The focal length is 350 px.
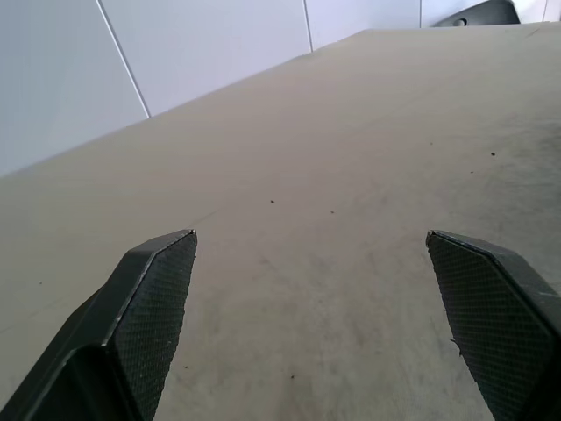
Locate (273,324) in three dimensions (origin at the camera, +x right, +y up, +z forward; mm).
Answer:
(-3, -61, 192)

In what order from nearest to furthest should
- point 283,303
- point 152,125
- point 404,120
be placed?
point 283,303, point 404,120, point 152,125

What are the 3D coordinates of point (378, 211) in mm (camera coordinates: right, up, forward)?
(73, 2, 252)

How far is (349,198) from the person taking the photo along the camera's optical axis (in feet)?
0.892

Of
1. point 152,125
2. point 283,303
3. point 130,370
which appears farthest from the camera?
point 152,125

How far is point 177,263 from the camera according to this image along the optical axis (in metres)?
0.089

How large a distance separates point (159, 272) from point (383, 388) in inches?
4.78

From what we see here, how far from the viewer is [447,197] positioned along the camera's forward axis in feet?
0.813

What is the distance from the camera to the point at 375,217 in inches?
9.74

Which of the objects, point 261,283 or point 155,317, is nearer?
point 155,317

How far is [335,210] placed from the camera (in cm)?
26.4

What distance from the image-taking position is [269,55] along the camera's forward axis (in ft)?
2.318

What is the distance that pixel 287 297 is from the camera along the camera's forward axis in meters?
0.206

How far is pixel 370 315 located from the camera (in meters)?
0.183

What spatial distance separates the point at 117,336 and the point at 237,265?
0.179 meters

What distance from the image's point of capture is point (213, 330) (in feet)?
0.647

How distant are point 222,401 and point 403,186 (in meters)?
0.198

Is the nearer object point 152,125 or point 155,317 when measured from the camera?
point 155,317

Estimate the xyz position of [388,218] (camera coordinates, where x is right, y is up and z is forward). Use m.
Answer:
(0.078, -0.003, 0.243)

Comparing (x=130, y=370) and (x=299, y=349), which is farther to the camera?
(x=299, y=349)

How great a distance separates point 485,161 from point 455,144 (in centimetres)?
3.8

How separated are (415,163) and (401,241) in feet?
0.327

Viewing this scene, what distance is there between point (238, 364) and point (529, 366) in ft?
0.462
